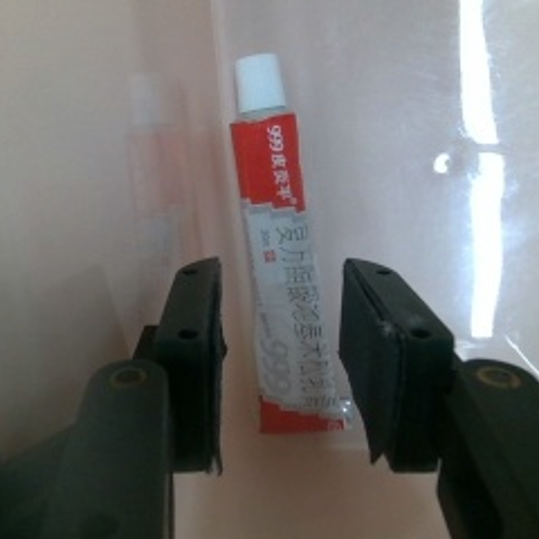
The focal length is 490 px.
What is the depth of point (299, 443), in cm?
18.2
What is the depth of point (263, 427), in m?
0.180
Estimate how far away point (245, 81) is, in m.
0.152
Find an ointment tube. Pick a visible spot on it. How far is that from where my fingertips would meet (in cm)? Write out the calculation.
Where the fingertips would meet: pixel (278, 297), depth ≈ 11.2 cm
Ointment tube: pixel (281, 241), depth ≈ 15.4 cm
Forward = object depth - fingertip depth = 15.4 - 11.2 = 4.2 cm
Right of the fingertips ≈ 0.5 cm
Down from the fingertips ≈ -1.5 cm
Straight-line distance = sqrt(forward^2 + right^2 + down^2) = sqrt(4.2^2 + 0.5^2 + (-1.5)^2) = 4.5 cm
